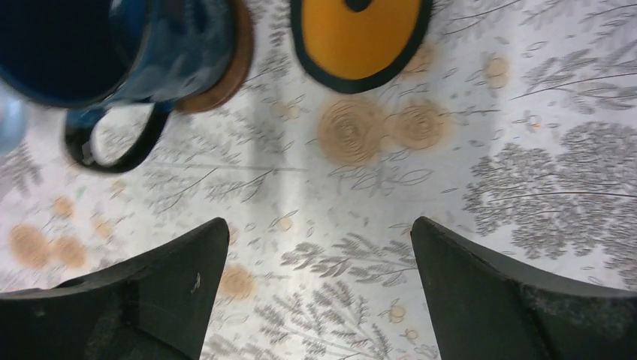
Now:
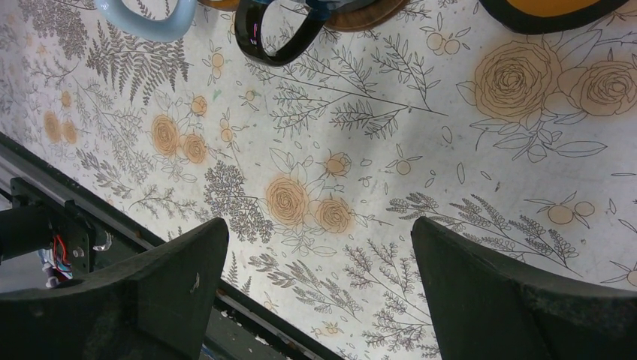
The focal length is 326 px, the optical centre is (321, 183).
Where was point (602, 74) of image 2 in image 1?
[411, 117]
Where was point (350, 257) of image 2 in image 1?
[262, 317]
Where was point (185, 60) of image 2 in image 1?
[33, 163]
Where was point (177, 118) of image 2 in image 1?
[40, 225]
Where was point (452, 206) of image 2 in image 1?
[335, 247]
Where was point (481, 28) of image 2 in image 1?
[313, 93]
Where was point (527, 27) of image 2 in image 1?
[348, 88]
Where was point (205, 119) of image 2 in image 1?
[74, 219]
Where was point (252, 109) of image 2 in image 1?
[125, 199]
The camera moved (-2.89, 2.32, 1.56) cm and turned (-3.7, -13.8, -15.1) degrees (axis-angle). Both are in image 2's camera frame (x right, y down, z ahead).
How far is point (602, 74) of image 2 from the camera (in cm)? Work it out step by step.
Same point in image 1: (411, 117)
Lens distortion: small
Without the rotation = (411, 117) rotated by (3.7, 13.8, 15.1) degrees = (524, 127)
Shift in x = 524 − 602 = -78 px
Pixels from centre = 524 − 321 = 203 px
Depth = (focal length × move right − pixels from centre × move ahead) ÷ shift = (326 × (-2.89) − 203 × 1.56) ÷ (-78) = (-942.14 − 316.68) ÷ (-78) = -1258.82 ÷ (-78) = 16.1 cm
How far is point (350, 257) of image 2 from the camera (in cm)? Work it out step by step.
Same point in image 1: (262, 317)
Lens distortion: small
Without the rotation = (262, 317) rotated by (3.7, 13.8, 15.1) degrees = (312, 281)
Shift in x = 312 − 350 = -38 px
Pixels from centre = 312 − 321 = -9 px
Depth = (focal length × move right − pixels from centre × move ahead) ÷ shift = (326 × (-2.89) − (-9) × 1.56) ÷ (-38) = (-942.14 − (-14.04)) ÷ (-38) = -928.1 ÷ (-38) = 24.4 cm
